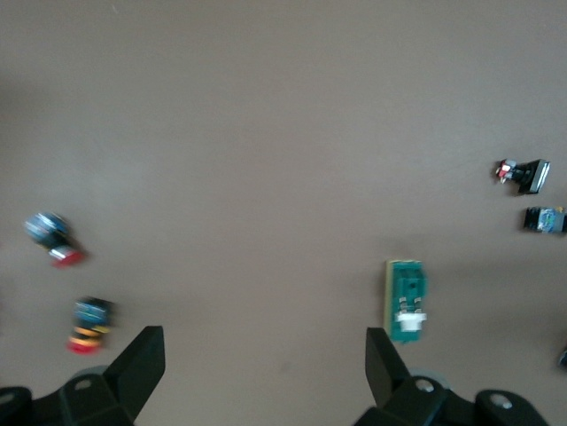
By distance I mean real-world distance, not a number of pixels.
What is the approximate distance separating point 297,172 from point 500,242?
1.120 ft

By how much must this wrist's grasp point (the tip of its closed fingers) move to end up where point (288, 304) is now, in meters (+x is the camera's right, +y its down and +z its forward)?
(0.014, 0.074, 0.367)

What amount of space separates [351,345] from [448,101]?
409mm

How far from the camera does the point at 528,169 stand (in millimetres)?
513

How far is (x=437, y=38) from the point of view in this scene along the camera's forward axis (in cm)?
52.4

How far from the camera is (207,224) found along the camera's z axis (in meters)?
0.521

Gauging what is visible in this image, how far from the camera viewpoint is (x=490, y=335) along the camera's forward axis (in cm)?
54.7

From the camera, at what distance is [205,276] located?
1.719 ft

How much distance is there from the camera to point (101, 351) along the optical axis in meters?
0.522

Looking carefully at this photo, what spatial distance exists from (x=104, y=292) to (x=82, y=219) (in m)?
0.115

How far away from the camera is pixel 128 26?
0.504 m

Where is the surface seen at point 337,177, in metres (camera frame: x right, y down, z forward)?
(0.079, -0.059, 0.527)

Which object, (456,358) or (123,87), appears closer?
(123,87)

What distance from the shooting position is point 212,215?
1.709 ft

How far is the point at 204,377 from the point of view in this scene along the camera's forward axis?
0.530 m

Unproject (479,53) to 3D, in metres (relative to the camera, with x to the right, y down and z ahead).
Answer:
(0.300, -0.253, 0.528)

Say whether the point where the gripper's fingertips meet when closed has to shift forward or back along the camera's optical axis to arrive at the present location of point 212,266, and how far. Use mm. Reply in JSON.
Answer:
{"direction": "forward", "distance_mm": 360}

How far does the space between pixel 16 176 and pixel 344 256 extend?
0.507 metres

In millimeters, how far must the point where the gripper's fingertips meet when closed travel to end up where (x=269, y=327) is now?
383

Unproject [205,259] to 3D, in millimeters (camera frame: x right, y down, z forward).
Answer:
(-124, 65, 523)

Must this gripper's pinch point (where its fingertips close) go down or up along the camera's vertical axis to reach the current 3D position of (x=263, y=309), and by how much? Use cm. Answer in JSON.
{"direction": "down", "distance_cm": 8.0}

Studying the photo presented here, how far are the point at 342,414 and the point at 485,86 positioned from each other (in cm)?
56.1

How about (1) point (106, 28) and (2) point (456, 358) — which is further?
(2) point (456, 358)

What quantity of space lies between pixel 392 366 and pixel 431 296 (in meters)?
0.471
